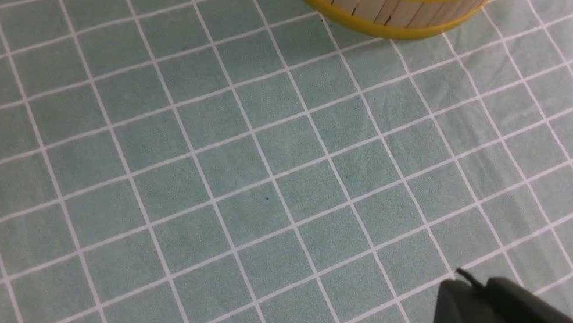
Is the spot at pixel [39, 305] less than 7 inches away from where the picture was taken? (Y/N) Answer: N
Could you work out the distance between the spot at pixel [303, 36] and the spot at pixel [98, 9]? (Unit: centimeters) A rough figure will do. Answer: 16
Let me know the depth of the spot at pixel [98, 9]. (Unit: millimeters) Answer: 415
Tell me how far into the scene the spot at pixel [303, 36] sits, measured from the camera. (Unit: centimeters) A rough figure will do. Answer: 44
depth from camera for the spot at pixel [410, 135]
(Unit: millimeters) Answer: 428
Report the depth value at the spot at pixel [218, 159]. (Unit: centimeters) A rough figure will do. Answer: 39
